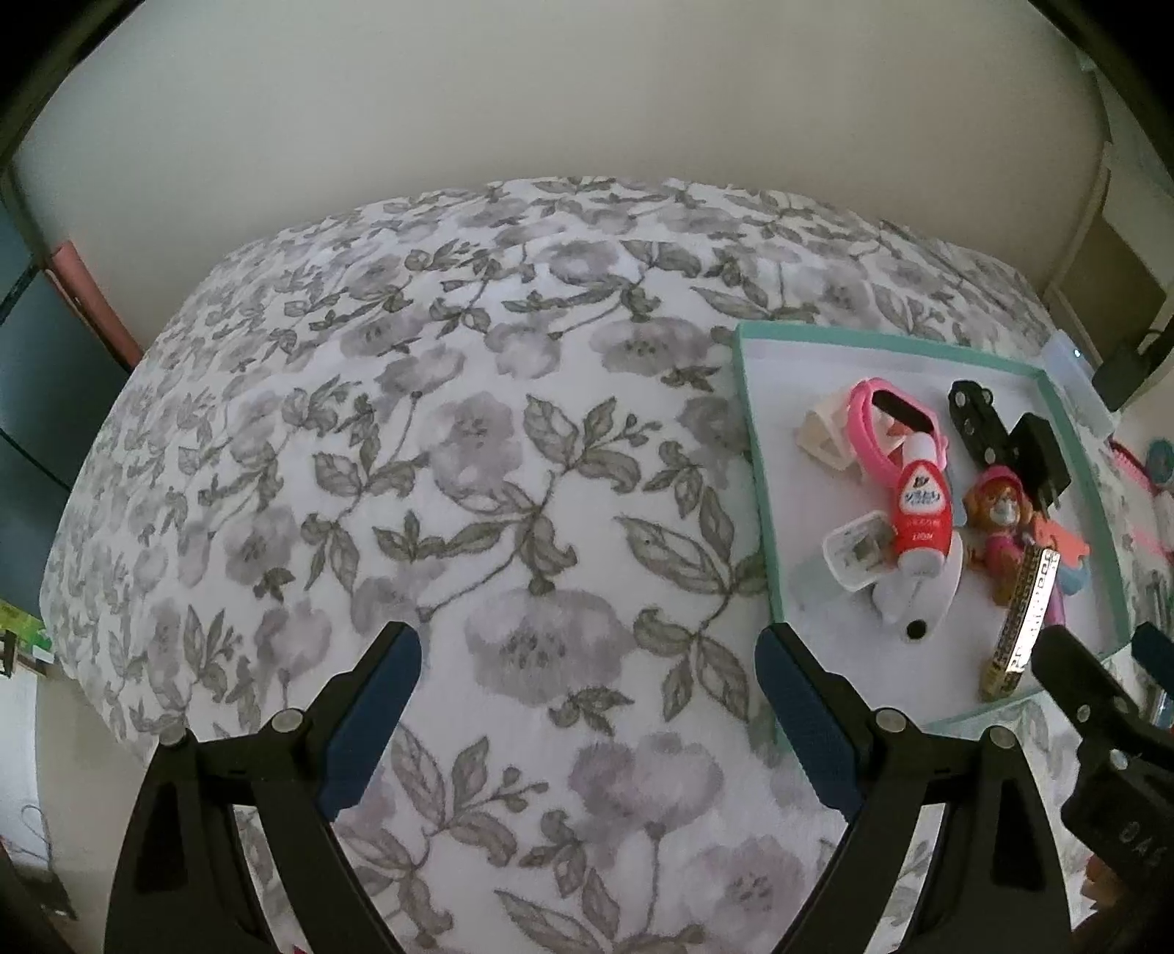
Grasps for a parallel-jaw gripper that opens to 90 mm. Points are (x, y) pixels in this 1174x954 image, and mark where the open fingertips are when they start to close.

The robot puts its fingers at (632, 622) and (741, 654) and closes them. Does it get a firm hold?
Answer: No

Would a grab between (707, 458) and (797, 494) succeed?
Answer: Yes

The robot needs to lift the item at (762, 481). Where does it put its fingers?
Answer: [[734, 513], [782, 511]]

